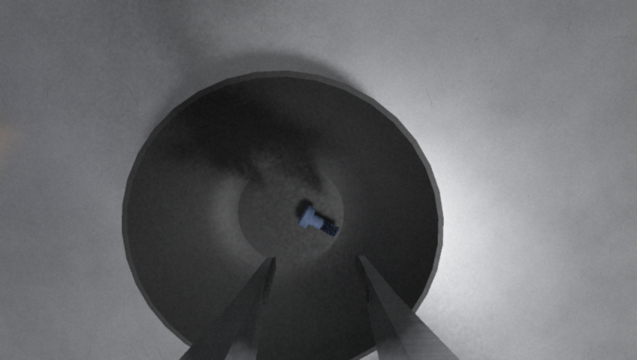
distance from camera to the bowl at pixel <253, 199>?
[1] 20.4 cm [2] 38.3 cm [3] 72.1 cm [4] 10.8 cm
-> 1
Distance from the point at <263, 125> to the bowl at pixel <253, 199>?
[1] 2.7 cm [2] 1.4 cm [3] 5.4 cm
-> 3
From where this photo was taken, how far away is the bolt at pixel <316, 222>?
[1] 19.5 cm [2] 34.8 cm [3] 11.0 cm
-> 1
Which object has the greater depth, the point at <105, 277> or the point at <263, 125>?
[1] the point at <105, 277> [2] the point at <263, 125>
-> 1
